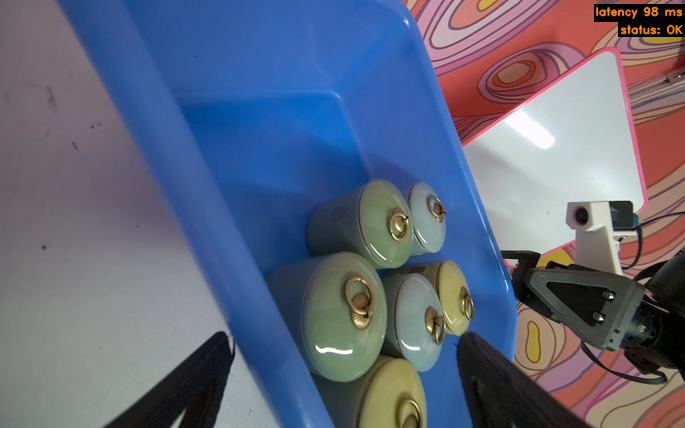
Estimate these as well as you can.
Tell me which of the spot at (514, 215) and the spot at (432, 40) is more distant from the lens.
the spot at (514, 215)
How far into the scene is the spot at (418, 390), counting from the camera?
about 17.4 cm
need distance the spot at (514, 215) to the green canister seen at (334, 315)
about 51.7 cm
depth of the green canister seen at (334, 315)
about 14.5 cm
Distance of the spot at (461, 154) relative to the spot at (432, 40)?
about 25.4 cm
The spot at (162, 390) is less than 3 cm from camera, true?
no
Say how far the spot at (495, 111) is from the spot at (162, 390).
about 72.5 cm
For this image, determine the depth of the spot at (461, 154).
about 27.4 cm
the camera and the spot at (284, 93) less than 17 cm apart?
no
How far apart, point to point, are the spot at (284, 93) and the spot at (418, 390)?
about 28.8 cm
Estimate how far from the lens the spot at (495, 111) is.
about 58.7 cm
